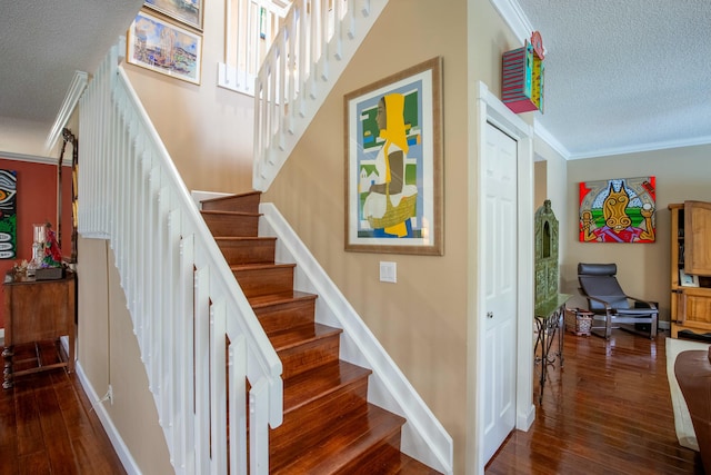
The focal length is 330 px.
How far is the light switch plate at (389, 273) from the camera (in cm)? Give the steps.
Edge pixels: (388, 261), (388, 282)
True size ≈ 12.6 cm
Size in pixels = 282 - 261 = 21 px
Distance from the camera = focal length * true size / size in pixels = 330 * 12.6 / 21 = 198.0 cm
